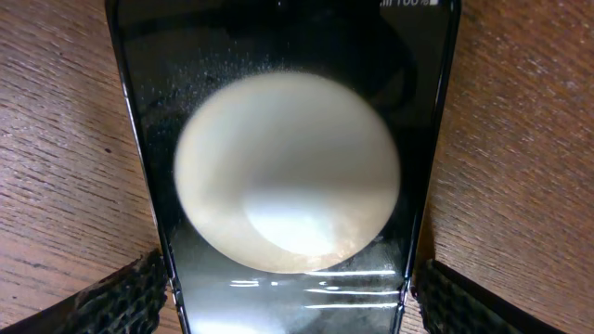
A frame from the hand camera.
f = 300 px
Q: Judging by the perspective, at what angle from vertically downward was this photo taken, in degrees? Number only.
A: 23
